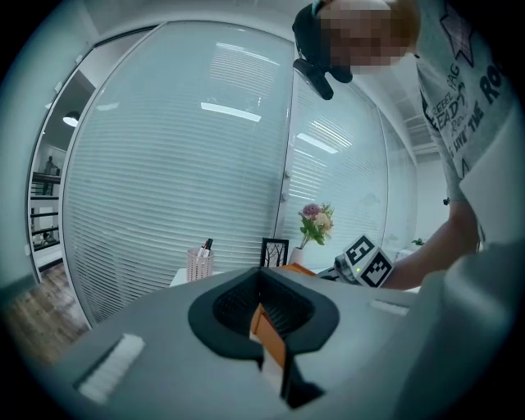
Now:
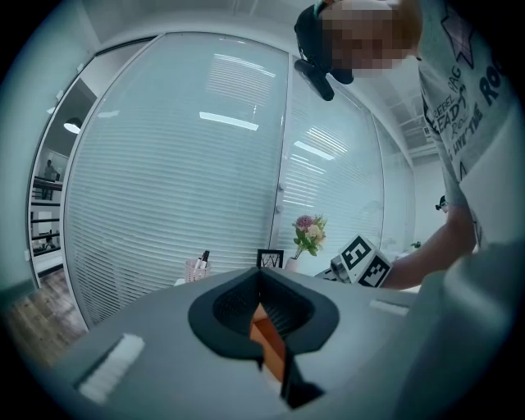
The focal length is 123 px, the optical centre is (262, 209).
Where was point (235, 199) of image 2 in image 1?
[239, 189]
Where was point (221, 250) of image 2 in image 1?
[224, 239]
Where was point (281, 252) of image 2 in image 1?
[286, 241]
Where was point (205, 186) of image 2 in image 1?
[208, 176]
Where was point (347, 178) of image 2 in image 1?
[352, 171]
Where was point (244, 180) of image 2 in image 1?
[249, 170]
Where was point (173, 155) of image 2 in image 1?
[176, 144]
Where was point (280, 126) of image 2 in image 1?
[284, 117]
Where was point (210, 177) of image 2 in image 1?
[213, 166]
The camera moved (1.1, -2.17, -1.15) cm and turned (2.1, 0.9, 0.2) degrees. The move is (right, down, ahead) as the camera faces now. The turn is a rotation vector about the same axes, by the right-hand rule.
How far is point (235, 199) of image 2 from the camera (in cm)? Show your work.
Same point in image 1: (239, 189)
Lens distortion: small
Without the rotation = (239, 189) rotated by (-2.1, -0.9, -0.2) degrees = (237, 194)
Disparity in y = 194 - 199 = -5 px, too small to triangulate
Depth ≈ 49.2 cm
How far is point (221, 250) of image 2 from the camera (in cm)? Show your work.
Same point in image 1: (224, 239)
Lens distortion: small
Without the rotation = (224, 239) rotated by (-2.1, -0.9, -0.2) degrees = (222, 244)
Disparity in y = 244 - 250 = -6 px, too small to triangulate
Depth ≈ 47.1 cm
